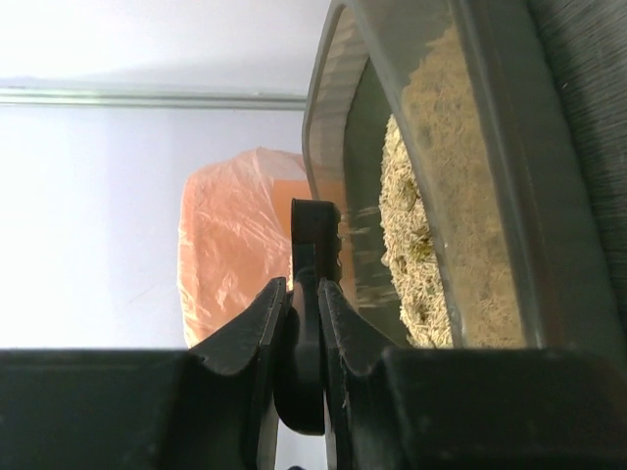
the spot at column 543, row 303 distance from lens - 6.0 inches
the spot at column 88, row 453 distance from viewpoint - 1.1 inches
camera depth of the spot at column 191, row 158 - 35.1 inches
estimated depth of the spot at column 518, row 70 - 7.7 inches
